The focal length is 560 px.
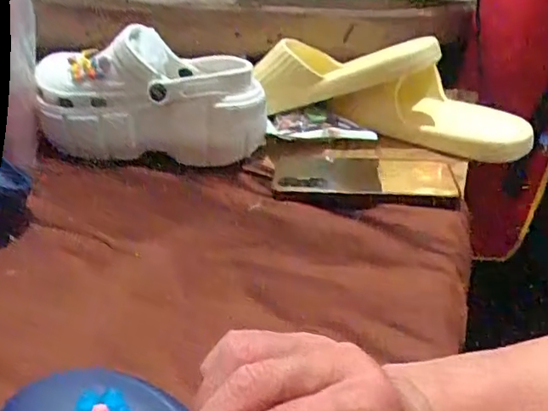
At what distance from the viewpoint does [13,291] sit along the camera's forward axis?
0.41 meters

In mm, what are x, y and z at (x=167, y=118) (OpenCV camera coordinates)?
(-101, -83, 536)

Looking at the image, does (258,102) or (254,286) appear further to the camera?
(258,102)

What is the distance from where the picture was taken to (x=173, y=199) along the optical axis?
50.9 cm

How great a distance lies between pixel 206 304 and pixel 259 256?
0.204ft

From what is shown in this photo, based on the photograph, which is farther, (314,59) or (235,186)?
(314,59)

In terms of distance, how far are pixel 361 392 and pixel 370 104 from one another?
1.357 ft

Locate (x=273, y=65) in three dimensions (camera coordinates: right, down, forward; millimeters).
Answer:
(-1, -146, 590)

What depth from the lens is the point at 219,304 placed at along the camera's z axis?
1.299 feet

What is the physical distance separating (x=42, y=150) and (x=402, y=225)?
36.6cm

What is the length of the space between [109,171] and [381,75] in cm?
28.7

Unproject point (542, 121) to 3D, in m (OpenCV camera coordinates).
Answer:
(0.367, -0.116, 0.773)

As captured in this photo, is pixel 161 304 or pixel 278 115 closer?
pixel 161 304

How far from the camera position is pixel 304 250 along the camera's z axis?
44.1 centimetres

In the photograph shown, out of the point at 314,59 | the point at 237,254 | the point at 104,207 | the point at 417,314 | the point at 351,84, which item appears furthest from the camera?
the point at 314,59

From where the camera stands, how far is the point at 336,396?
0.21 m

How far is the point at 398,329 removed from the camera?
1.210ft

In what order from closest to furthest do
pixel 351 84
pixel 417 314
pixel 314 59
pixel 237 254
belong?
pixel 417 314 → pixel 237 254 → pixel 351 84 → pixel 314 59

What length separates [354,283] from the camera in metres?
0.40

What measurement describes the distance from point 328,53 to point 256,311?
39.6 centimetres

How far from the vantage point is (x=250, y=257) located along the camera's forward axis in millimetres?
435

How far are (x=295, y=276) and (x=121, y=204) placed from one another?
18.3 cm

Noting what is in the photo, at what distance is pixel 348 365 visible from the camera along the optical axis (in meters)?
0.23
